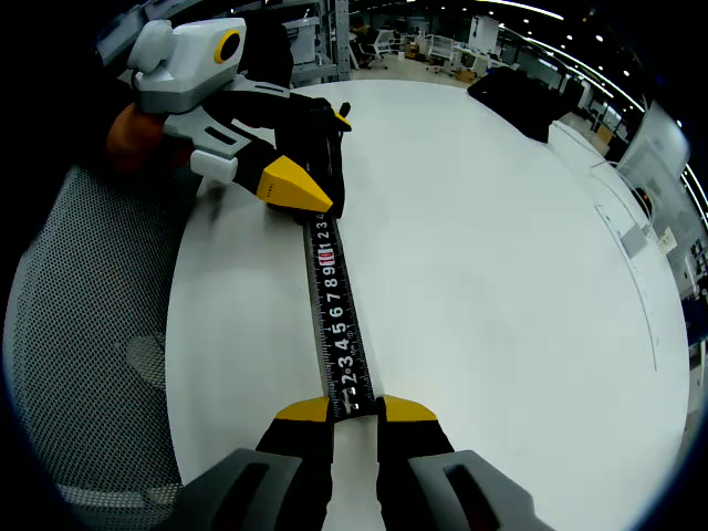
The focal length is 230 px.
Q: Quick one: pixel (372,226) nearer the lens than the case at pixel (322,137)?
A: No.
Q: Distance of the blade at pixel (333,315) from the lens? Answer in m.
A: Approx. 0.126 metres.
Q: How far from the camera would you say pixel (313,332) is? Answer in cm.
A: Approx. 14.3 centimetres.
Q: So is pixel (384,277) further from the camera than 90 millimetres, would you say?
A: Yes.
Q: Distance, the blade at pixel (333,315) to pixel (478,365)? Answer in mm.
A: Approx. 100 millimetres.
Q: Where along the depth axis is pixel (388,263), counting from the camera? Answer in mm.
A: Approx. 165 millimetres.
